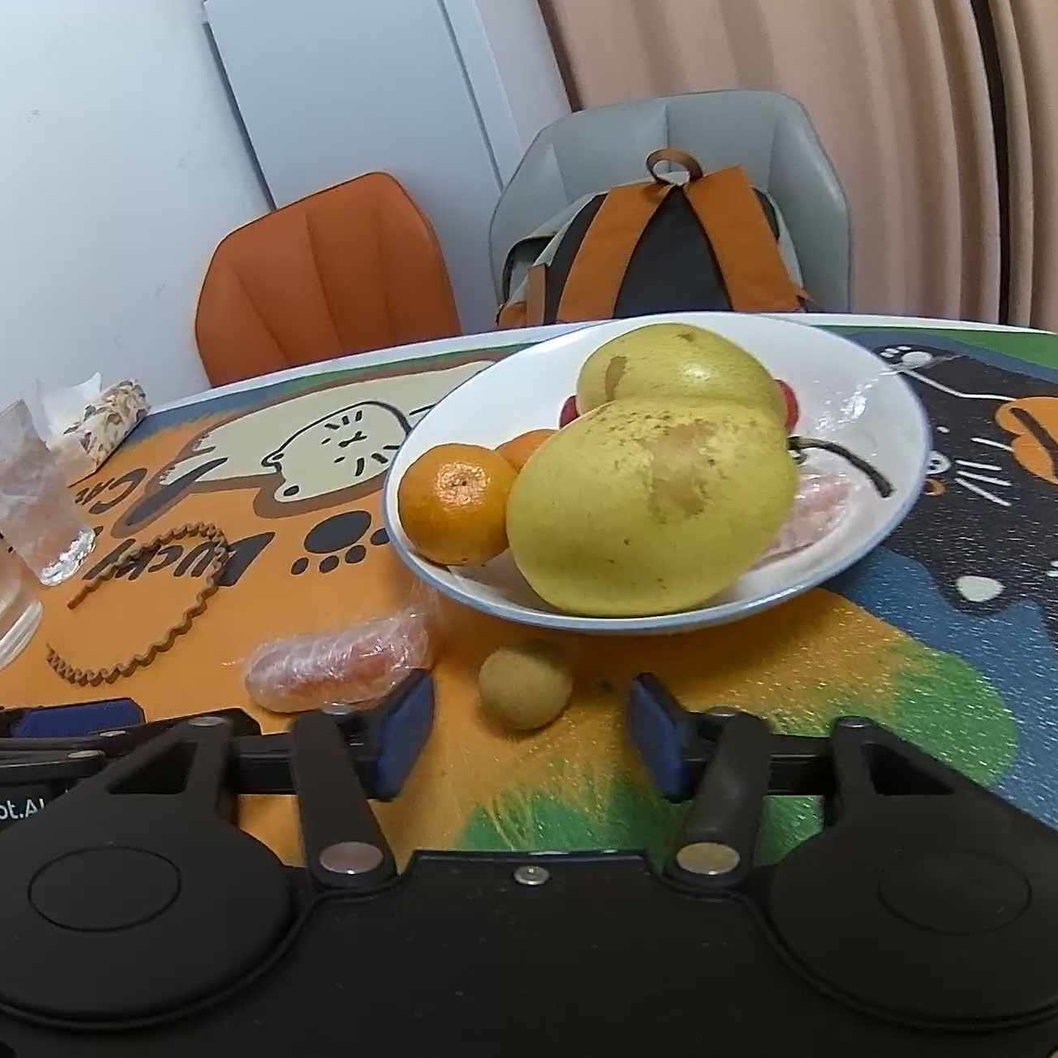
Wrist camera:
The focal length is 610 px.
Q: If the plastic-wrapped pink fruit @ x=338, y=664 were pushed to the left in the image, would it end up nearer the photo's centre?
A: No
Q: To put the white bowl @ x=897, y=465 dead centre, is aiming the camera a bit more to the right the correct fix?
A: Yes
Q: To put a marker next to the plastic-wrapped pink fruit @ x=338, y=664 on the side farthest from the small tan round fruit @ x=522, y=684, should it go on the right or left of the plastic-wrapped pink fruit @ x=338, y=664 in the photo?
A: Left
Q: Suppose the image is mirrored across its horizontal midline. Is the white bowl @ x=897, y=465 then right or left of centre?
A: Right
